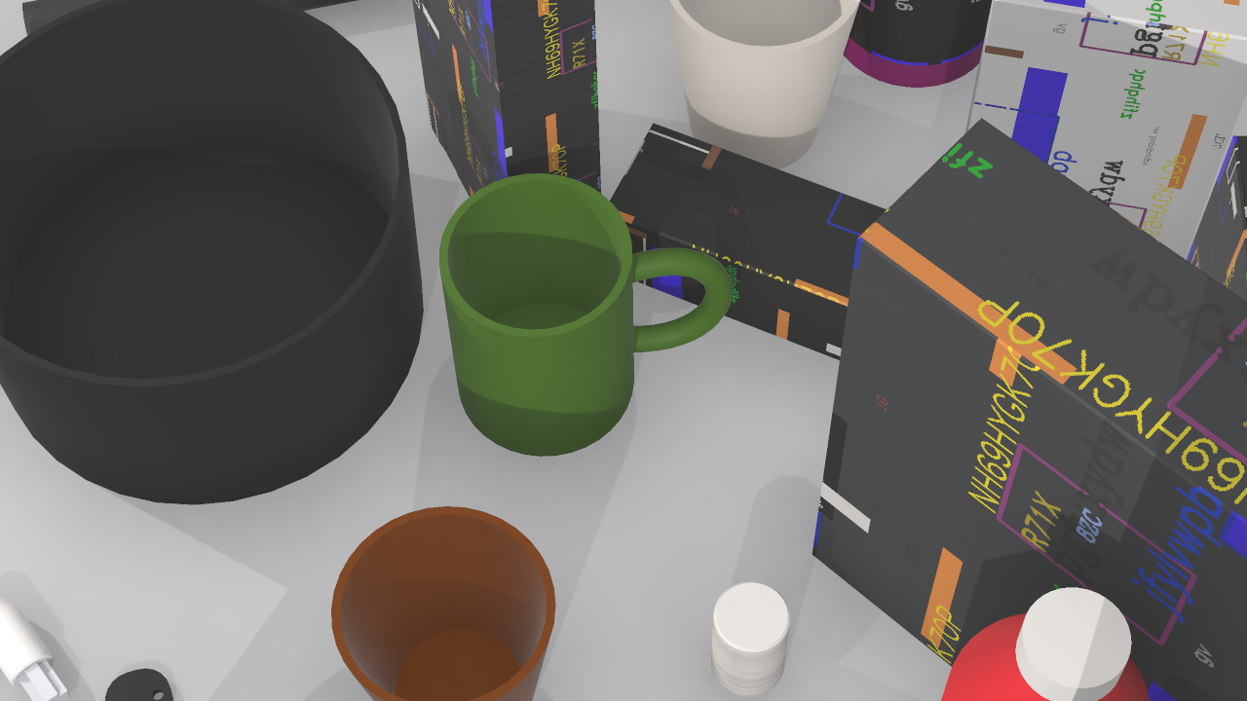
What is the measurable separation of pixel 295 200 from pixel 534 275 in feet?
0.36

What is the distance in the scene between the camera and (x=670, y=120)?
0.94 metres

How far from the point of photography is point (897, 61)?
3.047ft

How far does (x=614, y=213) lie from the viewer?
2.646 feet

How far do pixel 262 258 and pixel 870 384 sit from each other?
29.3 cm

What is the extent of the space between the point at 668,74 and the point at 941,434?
0.30 metres

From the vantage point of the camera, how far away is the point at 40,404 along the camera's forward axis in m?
0.81

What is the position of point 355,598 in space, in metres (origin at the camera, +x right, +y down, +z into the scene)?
(-0.089, 0.082, 0.761)

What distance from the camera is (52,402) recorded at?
0.80 m

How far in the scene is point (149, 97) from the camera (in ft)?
2.94

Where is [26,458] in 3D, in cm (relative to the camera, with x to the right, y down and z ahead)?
(-22.4, 4.0, 86.1)

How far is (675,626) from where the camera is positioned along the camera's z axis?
2.704ft

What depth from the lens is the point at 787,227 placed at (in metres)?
0.86

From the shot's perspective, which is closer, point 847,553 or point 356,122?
point 847,553

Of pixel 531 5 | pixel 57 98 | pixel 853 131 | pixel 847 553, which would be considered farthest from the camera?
pixel 853 131

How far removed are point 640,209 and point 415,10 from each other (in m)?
0.11

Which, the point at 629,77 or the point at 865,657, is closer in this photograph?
the point at 865,657
